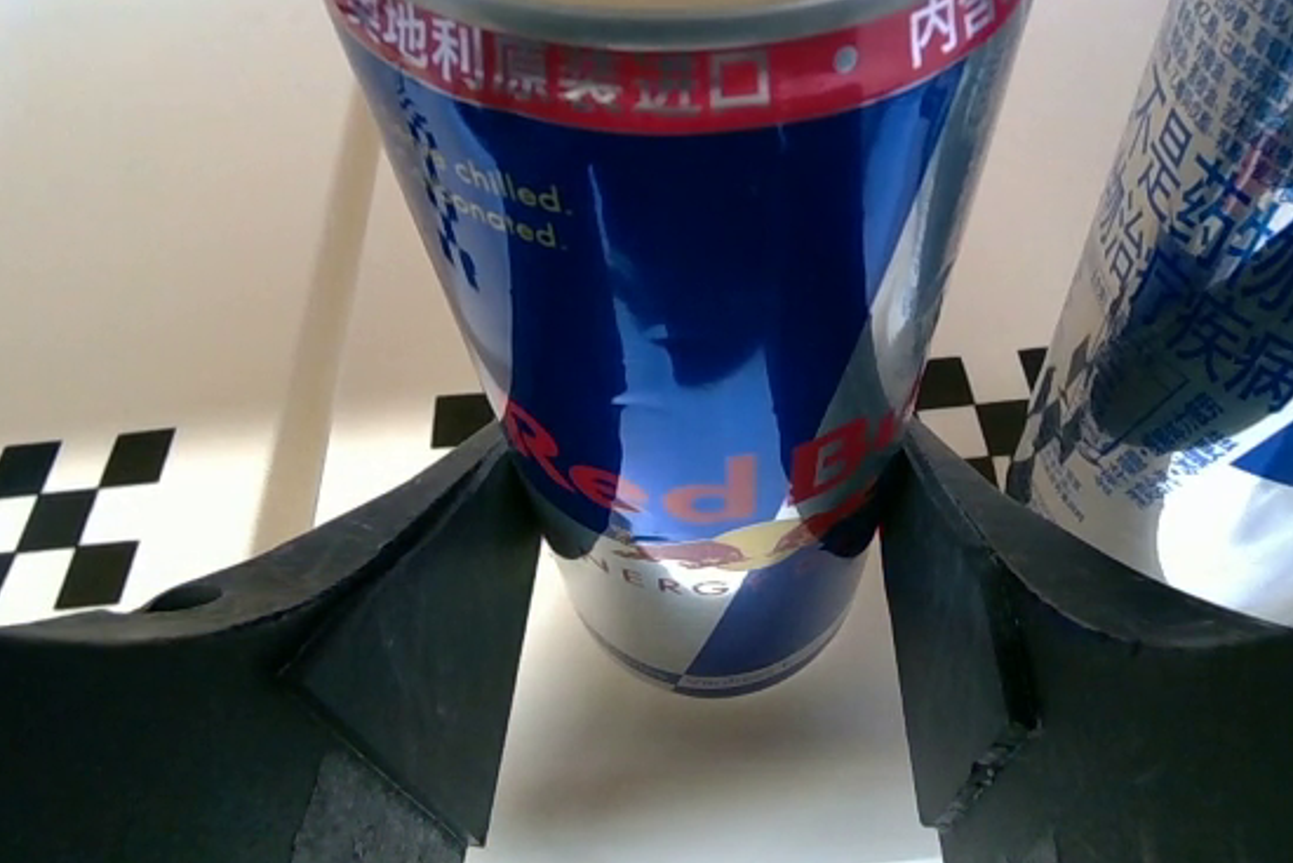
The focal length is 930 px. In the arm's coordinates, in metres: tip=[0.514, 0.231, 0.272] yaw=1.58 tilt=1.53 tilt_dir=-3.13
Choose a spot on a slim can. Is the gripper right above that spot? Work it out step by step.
Slim can: pixel (680, 17)
Going straight down, the gripper lands at: (710, 434)
Gap right in the image ~ 0.008 m (as if seen from straight overhead; perspective puts the point's pixel left of the landing spot)
Gap up in the image ~ -0.029 m (as if seen from straight overhead; perspective puts the point's pixel above the landing spot)
Image right, in the arm's axes = (cos(yaw), sin(yaw)) = (cos(1.58), sin(1.58)) = (-0.009, 1.000)
Image up, in the arm's axes = (-sin(yaw), cos(yaw)) = (-1.000, -0.009)
Move = gap right * image right + gap up * image up = 0.008 * (-0.009, 1.000) + (-0.029) * (-1.000, -0.009) = (0.029, 0.008) m
Target = tip + move = (0.514, 0.231) + (0.029, 0.008) = (0.543, 0.239) m
Distance to move = sqrt(0.029**2 + 0.008**2) = 0.030 m
Lined up (within 0.02 m)? 0.030 >= 0.02, so no
